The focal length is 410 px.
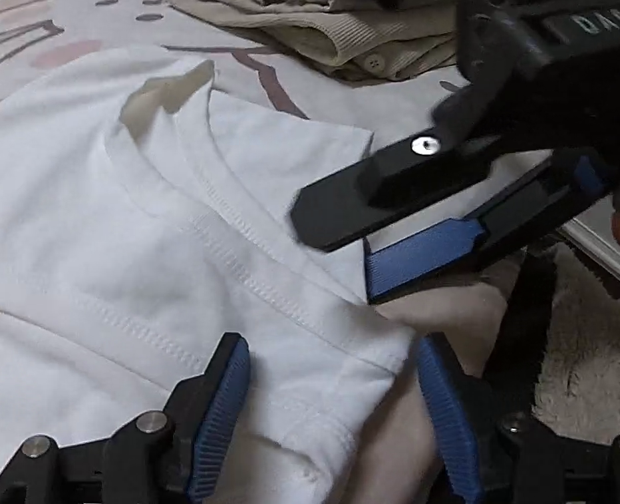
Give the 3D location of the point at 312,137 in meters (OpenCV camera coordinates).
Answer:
(0.001, -0.057, 0.199)

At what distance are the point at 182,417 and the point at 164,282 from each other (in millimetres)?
66

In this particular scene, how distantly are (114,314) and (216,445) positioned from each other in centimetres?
6.6

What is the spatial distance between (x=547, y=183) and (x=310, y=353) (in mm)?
115

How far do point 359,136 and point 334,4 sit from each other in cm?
10.6

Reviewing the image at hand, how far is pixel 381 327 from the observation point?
0.137m

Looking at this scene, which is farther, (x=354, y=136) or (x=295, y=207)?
(x=354, y=136)

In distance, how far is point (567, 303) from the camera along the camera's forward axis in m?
0.173

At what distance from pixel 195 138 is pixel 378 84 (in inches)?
5.50

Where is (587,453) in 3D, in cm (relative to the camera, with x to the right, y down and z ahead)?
(5.8, 4.4, 6.4)

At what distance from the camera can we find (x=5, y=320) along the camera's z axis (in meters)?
0.115

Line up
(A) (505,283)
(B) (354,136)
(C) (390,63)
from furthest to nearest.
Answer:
(C) (390,63) → (B) (354,136) → (A) (505,283)

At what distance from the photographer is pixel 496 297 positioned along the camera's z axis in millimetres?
161

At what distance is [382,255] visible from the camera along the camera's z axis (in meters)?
0.159

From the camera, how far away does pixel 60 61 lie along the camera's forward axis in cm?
23.4

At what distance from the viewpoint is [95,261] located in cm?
13.8

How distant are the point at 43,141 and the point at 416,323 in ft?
0.653

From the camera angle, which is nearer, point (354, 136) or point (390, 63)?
point (354, 136)

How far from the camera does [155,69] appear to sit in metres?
0.221

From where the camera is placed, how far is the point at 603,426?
12.1 centimetres

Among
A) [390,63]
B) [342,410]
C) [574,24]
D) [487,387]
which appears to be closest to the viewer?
[574,24]

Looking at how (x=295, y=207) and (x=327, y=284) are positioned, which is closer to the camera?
(x=295, y=207)

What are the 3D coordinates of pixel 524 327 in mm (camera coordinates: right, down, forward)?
(95, 34, 162)
